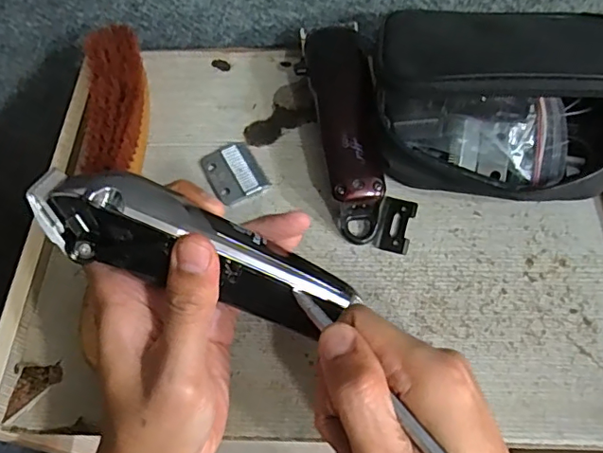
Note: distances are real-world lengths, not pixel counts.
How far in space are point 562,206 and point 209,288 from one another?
252 millimetres

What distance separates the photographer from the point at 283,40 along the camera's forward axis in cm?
47.4

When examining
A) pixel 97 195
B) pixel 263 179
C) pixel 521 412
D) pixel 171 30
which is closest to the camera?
pixel 97 195

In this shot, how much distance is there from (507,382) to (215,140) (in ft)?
0.846

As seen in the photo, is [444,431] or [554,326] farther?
[554,326]

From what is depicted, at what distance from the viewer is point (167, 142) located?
401 millimetres

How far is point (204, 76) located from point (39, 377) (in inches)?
9.98

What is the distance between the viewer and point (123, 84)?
38.2 cm

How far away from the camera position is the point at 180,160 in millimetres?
391

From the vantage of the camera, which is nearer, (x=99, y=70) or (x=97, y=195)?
(x=97, y=195)

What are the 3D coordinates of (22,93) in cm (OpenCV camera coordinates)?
(-28.5, -13.6, 53.8)

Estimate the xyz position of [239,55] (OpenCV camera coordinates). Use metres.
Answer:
(-0.052, -0.142, 0.440)

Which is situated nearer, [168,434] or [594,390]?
[168,434]

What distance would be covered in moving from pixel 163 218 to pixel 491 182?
20.7cm

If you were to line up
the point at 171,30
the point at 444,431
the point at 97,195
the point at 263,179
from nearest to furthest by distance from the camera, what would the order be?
the point at 444,431
the point at 97,195
the point at 263,179
the point at 171,30

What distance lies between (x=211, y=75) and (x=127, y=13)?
9.7 centimetres

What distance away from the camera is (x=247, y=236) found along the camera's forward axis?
25.9 centimetres

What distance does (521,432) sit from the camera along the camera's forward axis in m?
0.291

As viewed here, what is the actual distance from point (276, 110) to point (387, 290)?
0.169 m

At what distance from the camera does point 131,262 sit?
24.1 centimetres

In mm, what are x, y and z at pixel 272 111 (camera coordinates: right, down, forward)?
(-23, -90, 410)

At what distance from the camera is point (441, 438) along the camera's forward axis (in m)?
0.204

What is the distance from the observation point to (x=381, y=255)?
13.66 inches
